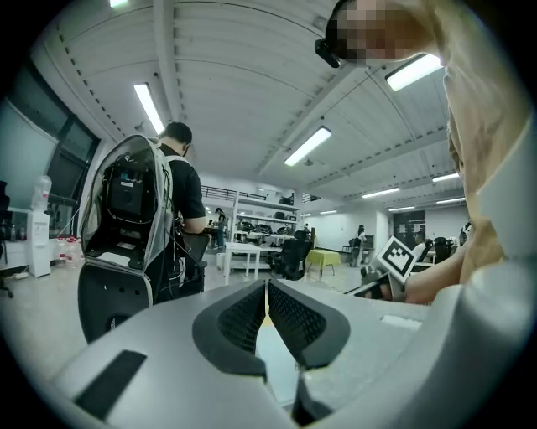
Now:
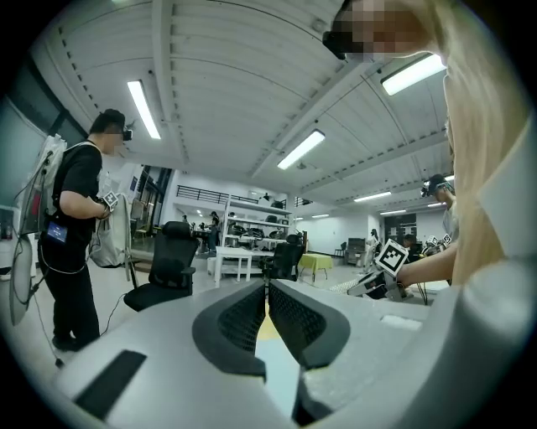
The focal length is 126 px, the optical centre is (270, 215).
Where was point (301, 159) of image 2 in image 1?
[308, 156]
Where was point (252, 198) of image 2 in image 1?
[260, 194]
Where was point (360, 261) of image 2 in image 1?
[368, 257]
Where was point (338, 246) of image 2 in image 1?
[346, 243]
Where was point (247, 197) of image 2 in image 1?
[255, 193]
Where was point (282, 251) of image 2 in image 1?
[289, 247]
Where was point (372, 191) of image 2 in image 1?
[381, 187]
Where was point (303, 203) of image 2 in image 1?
[311, 199]
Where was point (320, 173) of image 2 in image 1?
[328, 169]
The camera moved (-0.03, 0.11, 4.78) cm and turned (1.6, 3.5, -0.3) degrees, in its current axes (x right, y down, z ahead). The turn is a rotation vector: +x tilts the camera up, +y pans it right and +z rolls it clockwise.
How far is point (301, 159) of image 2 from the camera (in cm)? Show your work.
Same point in image 1: (308, 156)
Lens distortion: small
Corrected for the turn = (308, 156) rotated by (-1.6, -3.5, 0.3) degrees = (300, 161)
Disparity in y = 161 - 159 = 2 px, too small to triangulate
Depth ≈ 297.0 cm
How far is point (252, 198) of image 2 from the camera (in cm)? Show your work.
Same point in image 1: (260, 194)
Lens distortion: small
Corrected for the turn = (260, 194) rotated by (-1.6, -3.5, 0.3) degrees = (252, 197)
Disparity in y = 197 - 198 = -1 px, too small to triangulate
Depth ≈ 603.7 cm
